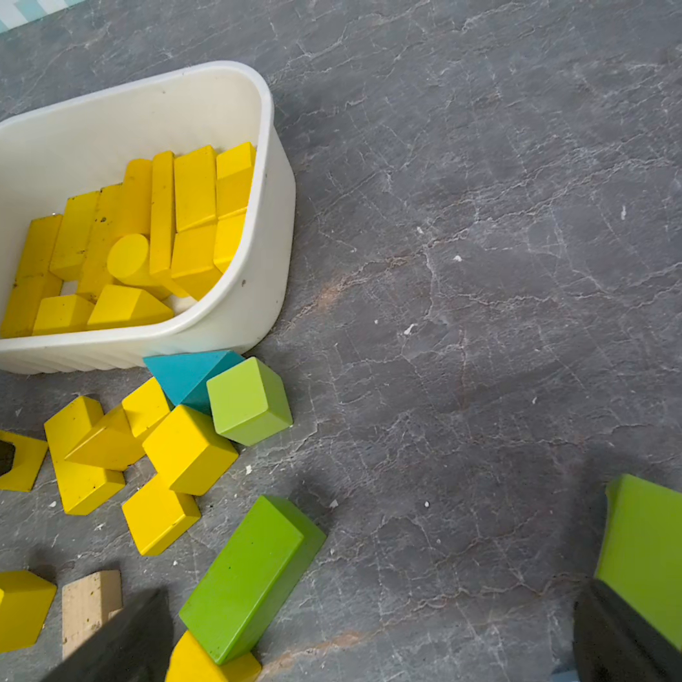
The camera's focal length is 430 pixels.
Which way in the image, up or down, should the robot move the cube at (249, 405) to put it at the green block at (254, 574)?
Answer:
down
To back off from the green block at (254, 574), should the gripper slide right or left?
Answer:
right
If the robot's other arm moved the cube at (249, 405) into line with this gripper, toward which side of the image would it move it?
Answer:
right
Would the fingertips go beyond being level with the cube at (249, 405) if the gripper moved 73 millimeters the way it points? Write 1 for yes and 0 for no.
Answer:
0
